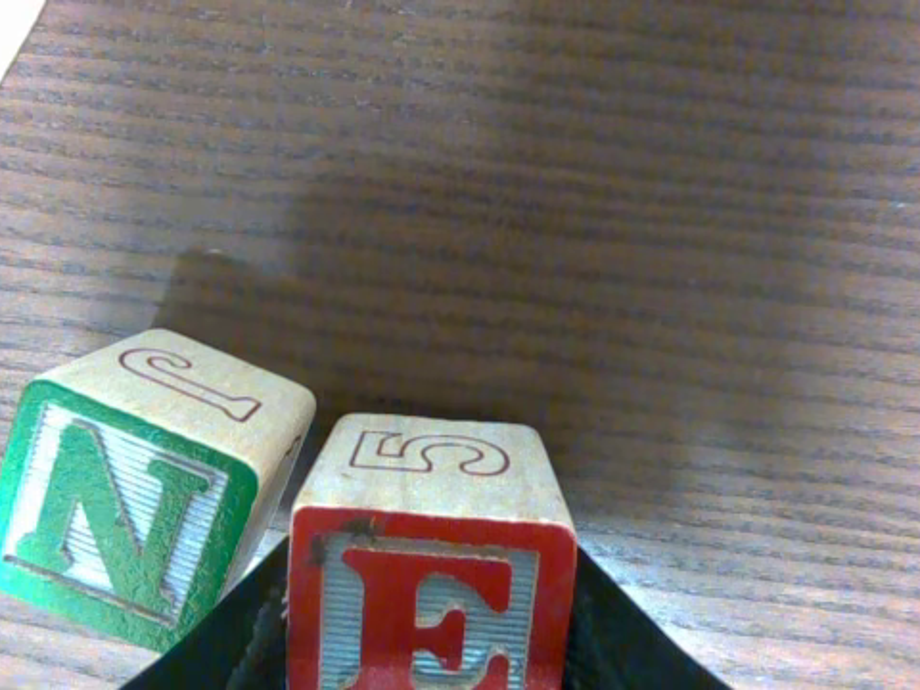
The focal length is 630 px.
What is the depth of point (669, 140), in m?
0.089
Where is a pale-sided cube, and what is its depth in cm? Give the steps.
Location: (436, 543)
Endpoints: (290, 552), (575, 552)
Span in the image = 575 - 290 = 285 px
Actual span ~ 3.0 cm
Distance from the camera = focal length * actual span / span in the image = 630 * 3.0 / 285 = 6.6 cm
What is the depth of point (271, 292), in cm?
9.7
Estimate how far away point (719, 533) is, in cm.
10.1
